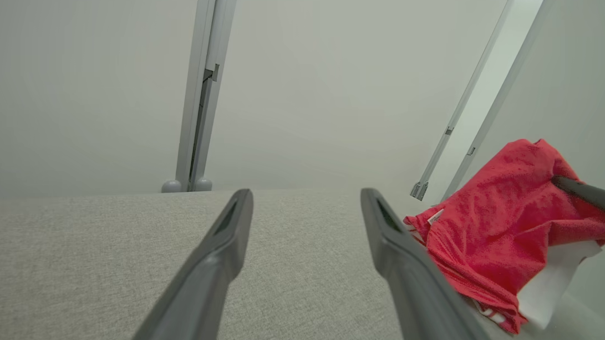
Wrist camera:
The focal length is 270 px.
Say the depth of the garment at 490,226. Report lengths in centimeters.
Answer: 29.7 centimeters
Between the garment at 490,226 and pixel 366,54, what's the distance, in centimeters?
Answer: 58.9 centimeters
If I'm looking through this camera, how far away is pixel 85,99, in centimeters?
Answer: 45.6 centimeters
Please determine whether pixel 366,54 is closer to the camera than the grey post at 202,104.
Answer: no
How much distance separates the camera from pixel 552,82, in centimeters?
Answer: 85.1 centimeters
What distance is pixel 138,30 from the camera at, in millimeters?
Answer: 458 millimeters
